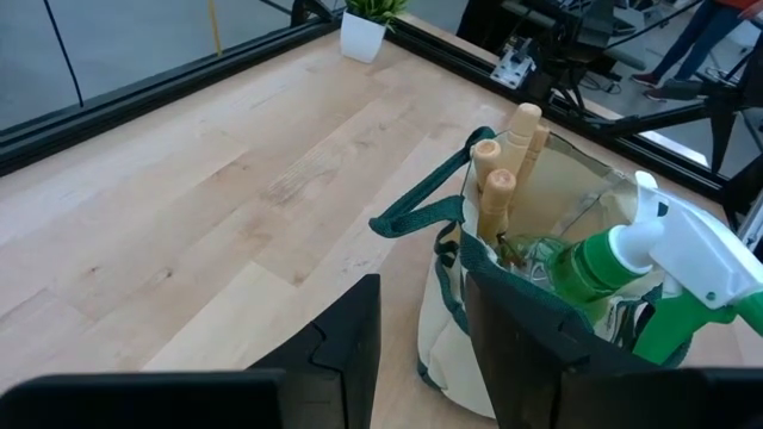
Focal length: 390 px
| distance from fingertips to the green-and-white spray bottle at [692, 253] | 137 millimetres. |
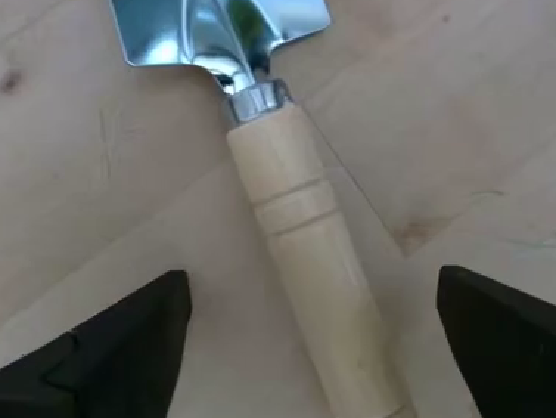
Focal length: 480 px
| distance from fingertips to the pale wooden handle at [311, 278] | 15 millimetres. |
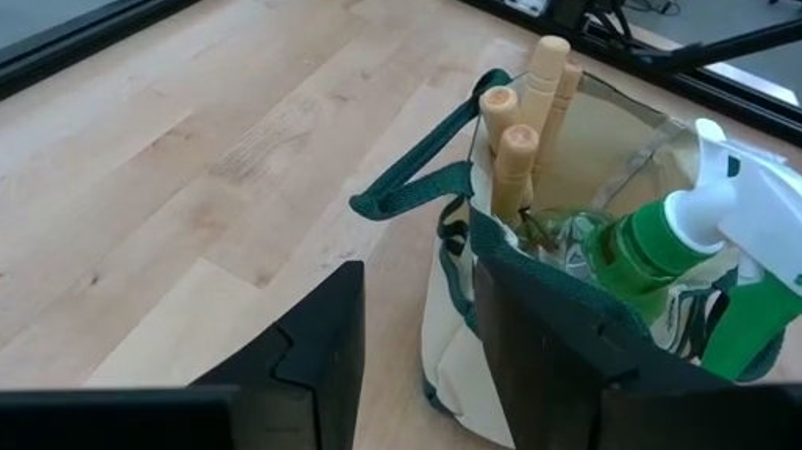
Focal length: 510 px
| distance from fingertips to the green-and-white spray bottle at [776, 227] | 137 millimetres. |
